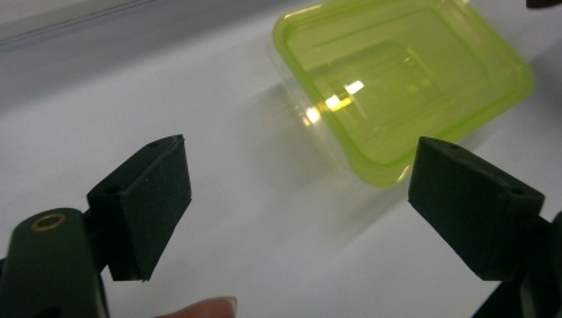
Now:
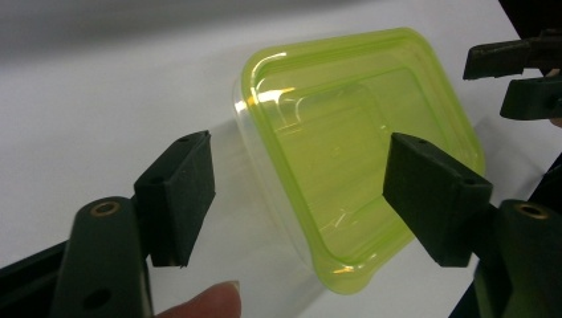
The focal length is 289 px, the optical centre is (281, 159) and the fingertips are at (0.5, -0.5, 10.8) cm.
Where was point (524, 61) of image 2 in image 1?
out of view
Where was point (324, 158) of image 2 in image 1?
[364, 105]
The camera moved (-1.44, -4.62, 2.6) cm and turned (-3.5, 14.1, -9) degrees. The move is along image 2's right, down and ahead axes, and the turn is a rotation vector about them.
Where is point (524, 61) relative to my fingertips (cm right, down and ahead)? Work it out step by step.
Same point in image 1: out of view, so can't triangulate
Estimated depth ~ 20.7 cm
Right of the camera ~ 17.6 cm
Down from the camera ~ -7.1 cm
From the fingertips = (right, down, depth) - fingertips = (17.6, -7.1, 20.7) - (0.5, -0.5, 10.8) = (17.1, -6.6, 9.9) cm
If I closed now, would that point be between the fingertips? no
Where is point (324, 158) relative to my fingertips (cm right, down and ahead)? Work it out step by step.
Same point in image 1: (364, 105)
Lens distortion: small
Without the rotation = (364, 105) rotated by (3.5, -14.1, 9) degrees = (300, 97)
Parallax in y = 97 - 158 = -61 px
Pixels from centre = 97 - 159 = -62 px
Depth = (focal length * move down - pixels from centre * move ahead) / parallax = (289 * (-4.62) - (-62) * 2.6) / (-61) = (-1335.18 - (-161.2)) / (-61) = -1173.98 / (-61) = 19.2 cm
Right of the camera = (x - centre x) * depth / focal length = (324 - 281) * 19.2 / 289 = 2.9 cm
Down from the camera = (y - centre y) * depth / focal length = (158 - 159) * 19.2 / 289 = -0.1 cm
From the fingertips = (right, down, depth) - fingertips = (2.9, -0.1, 19.2) - (0.5, -0.5, 10.8) = (2.4, 0.4, 8.4) cm
If I closed now, would that point be between the fingertips? no
